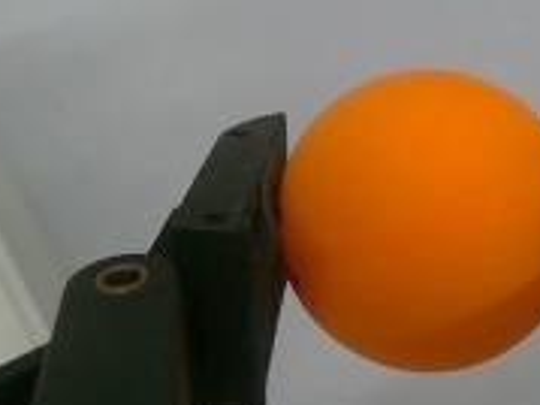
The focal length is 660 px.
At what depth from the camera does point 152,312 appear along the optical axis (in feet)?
0.225

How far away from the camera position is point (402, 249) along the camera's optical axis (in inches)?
3.13

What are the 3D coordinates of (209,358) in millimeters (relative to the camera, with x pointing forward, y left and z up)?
(82, 7, -19)

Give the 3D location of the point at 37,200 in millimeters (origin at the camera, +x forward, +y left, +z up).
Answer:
(231, 77, 1)

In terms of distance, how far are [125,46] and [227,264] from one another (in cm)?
19.6

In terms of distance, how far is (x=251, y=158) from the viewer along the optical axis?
0.092 metres

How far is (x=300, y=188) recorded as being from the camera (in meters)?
0.089

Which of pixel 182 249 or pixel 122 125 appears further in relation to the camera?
pixel 122 125

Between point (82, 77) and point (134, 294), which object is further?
point (82, 77)

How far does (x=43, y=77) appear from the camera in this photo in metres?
0.251

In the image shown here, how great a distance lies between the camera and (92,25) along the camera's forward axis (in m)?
0.259

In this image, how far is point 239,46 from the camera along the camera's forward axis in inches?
9.97

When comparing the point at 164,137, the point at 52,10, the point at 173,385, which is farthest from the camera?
the point at 52,10

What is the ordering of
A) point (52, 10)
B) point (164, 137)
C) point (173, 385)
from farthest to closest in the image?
point (52, 10)
point (164, 137)
point (173, 385)

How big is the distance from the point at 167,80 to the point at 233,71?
2.5 centimetres

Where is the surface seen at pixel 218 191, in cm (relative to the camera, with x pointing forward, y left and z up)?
(8.5, 0.6, 0.1)

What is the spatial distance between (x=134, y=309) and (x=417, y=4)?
0.223m

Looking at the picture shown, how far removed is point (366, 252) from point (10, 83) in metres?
0.205

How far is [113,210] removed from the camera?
229mm

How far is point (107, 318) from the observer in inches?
2.69

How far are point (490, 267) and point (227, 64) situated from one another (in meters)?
0.187

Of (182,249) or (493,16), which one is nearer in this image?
(182,249)

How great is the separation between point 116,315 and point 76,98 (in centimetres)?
19.3
